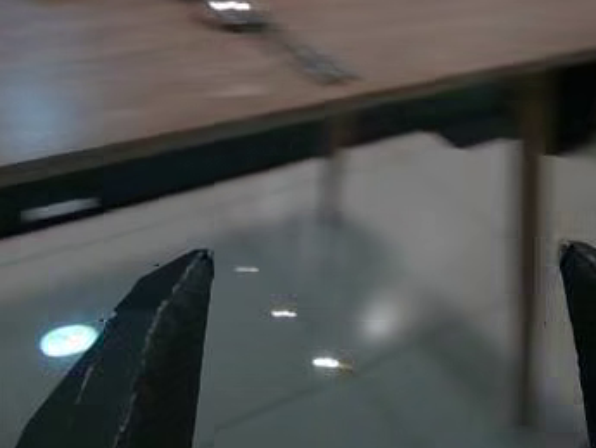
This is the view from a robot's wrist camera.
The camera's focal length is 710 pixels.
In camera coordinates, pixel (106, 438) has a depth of 0.074 m.
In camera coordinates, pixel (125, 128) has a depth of 0.517 m.
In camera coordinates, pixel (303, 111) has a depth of 0.580 m.
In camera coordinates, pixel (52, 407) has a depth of 0.080 m.
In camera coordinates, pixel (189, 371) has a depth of 0.099 m.
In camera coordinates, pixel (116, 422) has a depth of 0.075 m.
